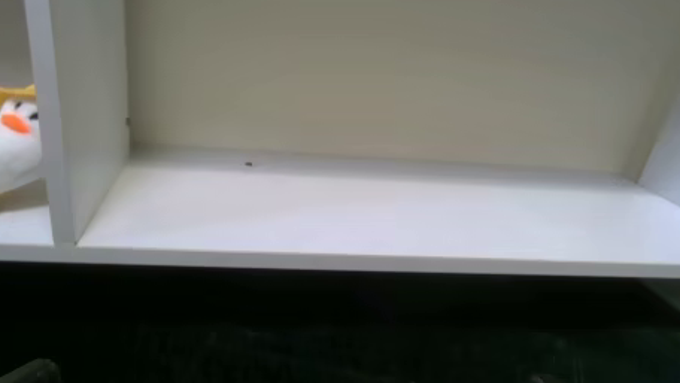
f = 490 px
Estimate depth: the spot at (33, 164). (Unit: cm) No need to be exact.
roughly 29 centimetres
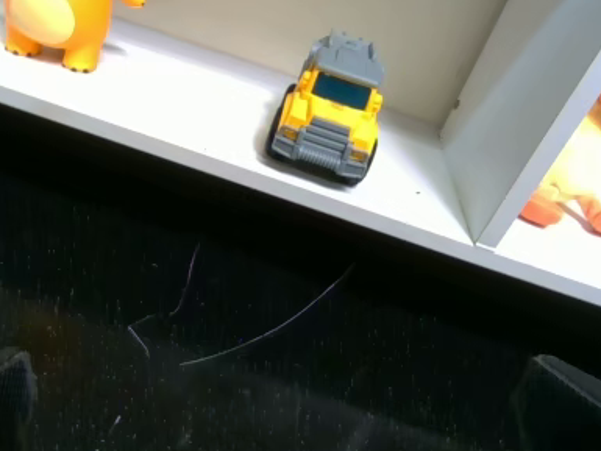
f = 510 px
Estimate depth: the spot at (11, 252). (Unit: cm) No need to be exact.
roughly 30 centimetres
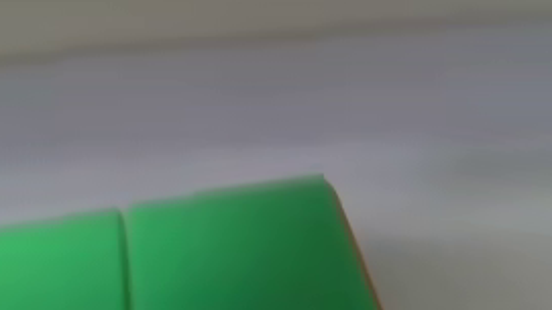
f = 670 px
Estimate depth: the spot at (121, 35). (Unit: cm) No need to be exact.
roughly 18 centimetres
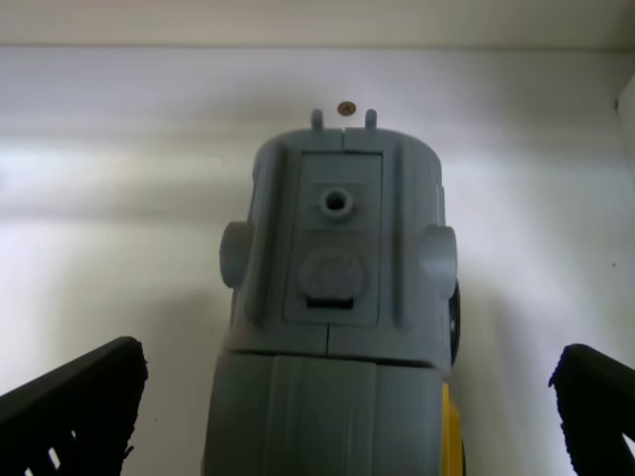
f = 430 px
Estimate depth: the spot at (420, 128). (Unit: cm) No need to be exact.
roughly 17 centimetres
